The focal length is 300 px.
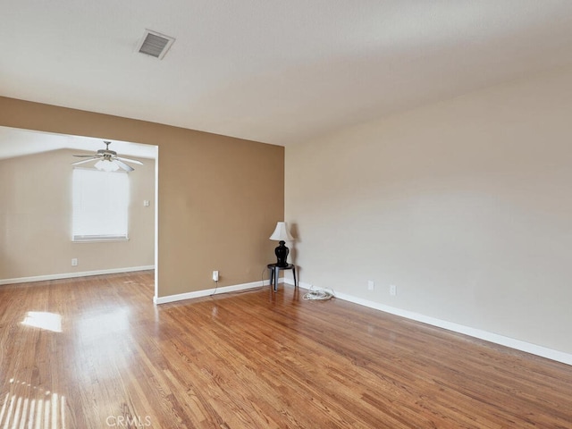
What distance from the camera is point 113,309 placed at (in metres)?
3.93

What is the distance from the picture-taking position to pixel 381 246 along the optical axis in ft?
13.0

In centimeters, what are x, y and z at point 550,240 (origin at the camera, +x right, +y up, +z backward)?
(234, -23, -263)

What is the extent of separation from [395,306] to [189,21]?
366 cm

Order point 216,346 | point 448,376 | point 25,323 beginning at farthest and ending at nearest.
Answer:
point 25,323, point 216,346, point 448,376

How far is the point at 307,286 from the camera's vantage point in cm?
507

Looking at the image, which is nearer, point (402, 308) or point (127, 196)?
point (402, 308)

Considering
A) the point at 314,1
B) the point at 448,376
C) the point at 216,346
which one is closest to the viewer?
the point at 314,1

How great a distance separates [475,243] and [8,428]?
155 inches

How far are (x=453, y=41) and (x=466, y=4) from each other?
1.38ft

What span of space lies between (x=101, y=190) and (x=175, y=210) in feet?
9.17

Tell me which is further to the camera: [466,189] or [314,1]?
[466,189]

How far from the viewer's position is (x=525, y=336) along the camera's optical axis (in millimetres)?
2754

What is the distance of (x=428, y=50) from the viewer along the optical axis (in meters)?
2.32

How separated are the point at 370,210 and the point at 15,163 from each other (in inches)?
239

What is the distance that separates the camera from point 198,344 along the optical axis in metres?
2.88

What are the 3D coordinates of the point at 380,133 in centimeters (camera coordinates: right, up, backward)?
(126, 108, -398)

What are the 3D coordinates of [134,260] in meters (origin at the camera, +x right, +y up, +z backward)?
(-3.31, -1.01, -6.49)

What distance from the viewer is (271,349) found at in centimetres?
277

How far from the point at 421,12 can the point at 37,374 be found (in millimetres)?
3799

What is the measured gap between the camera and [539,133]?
269 cm

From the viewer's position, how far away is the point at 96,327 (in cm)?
330

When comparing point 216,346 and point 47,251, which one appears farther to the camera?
point 47,251
